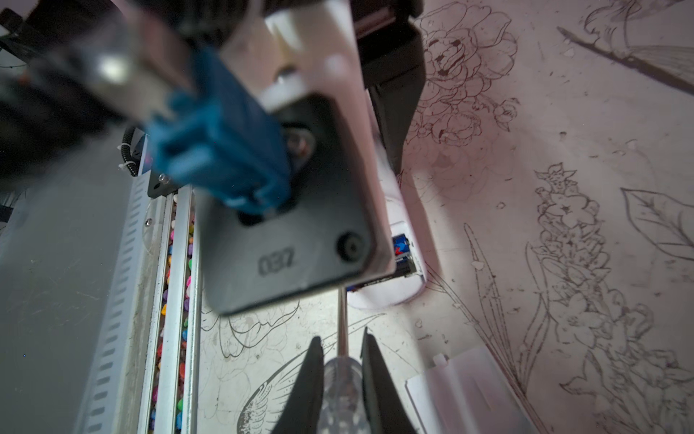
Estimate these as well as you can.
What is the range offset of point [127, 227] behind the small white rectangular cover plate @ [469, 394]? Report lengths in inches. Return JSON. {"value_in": 7.0}
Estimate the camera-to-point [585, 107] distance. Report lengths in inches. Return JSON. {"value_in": 5.8}
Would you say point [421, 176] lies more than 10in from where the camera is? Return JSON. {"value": false}
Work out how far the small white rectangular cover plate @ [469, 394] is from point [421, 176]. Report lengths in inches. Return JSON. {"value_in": 4.8}
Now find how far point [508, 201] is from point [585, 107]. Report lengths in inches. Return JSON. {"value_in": 2.8}
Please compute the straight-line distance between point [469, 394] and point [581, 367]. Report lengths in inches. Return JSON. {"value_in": 2.0}
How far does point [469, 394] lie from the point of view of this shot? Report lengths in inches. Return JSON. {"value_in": 4.8}
